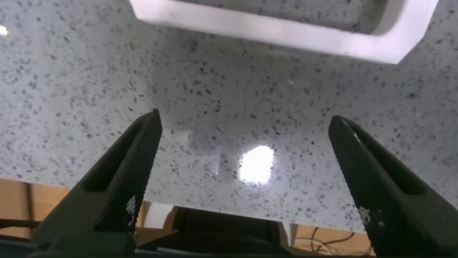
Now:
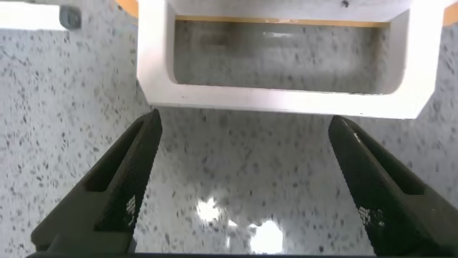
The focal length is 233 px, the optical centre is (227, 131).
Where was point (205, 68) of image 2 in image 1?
out of view
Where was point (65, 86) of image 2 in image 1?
out of view
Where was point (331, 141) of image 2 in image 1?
on the gripper
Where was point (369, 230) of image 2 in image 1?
on the gripper
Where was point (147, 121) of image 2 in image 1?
on the gripper
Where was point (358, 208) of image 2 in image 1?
on the gripper
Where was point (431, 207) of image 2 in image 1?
on the gripper
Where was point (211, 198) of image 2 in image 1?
out of view
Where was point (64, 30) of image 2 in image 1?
out of view
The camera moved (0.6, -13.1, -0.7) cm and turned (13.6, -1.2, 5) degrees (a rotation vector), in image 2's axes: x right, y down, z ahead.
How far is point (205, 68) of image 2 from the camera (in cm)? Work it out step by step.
In image 1: out of view, so can't triangulate
Estimated depth ≈ 15.6 cm
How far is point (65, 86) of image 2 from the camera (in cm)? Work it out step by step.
In image 1: out of view, so can't triangulate
Estimated depth ≈ 16.1 cm
